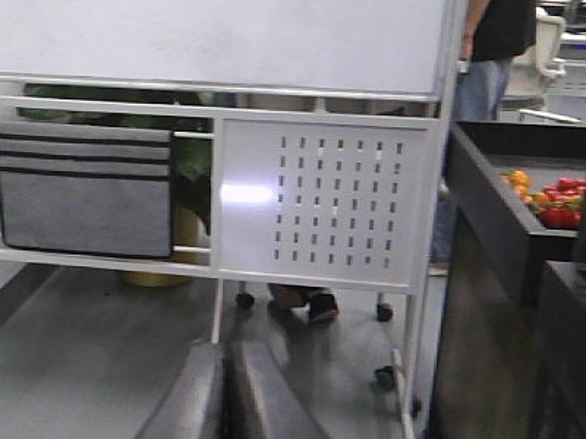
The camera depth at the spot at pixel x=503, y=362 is 1.18 meters.
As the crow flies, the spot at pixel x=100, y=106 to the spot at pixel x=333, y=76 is 0.48 meters.
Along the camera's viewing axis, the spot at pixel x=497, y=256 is 1.07 meters out.
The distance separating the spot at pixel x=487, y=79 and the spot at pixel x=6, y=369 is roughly 1.57 meters.
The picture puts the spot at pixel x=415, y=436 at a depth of 1.72 meters.
